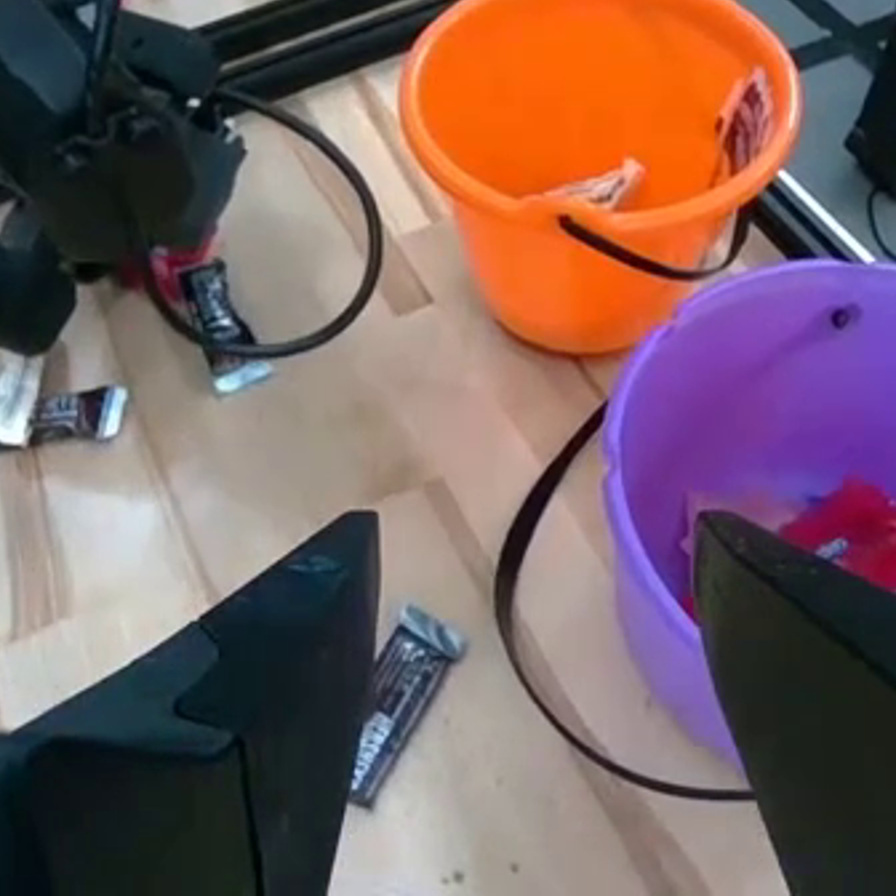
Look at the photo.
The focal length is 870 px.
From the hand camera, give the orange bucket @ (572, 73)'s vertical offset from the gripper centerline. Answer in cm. Up: 6.2 centimeters
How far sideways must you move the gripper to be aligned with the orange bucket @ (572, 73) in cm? Right: 3.7 centimeters
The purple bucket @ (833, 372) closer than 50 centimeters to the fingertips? Yes
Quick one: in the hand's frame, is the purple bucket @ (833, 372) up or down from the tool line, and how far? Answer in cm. Down: 5.2 centimeters
